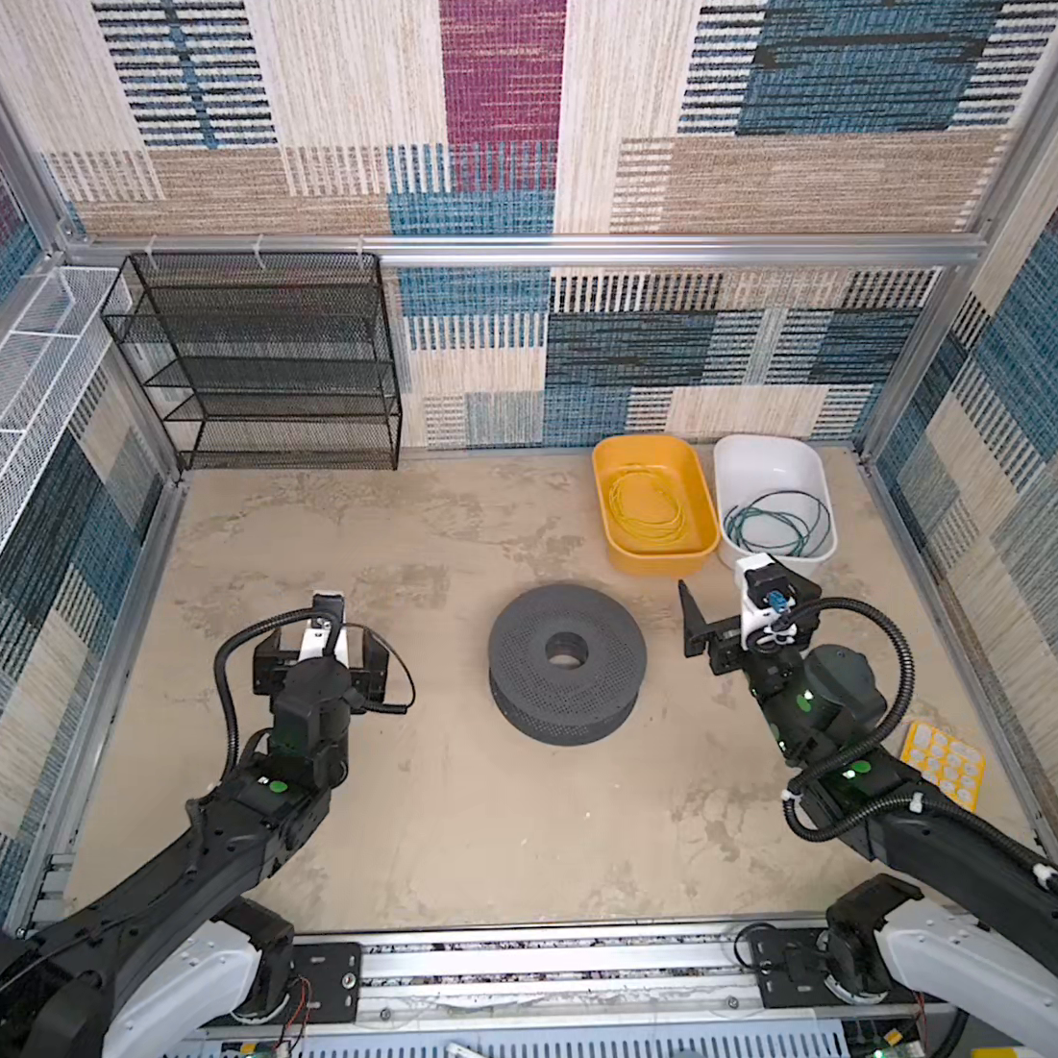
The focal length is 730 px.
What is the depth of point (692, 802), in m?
0.862
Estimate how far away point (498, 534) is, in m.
1.134
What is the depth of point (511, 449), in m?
1.283
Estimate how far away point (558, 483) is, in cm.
120.0
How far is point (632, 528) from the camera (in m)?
1.118
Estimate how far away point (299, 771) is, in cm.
64.3
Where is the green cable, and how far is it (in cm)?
(778, 523), 113.6 cm
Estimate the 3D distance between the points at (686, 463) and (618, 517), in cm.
14.6
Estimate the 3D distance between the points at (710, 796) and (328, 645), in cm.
49.5
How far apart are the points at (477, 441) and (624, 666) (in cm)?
52.2
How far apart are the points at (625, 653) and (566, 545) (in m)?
0.241
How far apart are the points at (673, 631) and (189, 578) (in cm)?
71.5
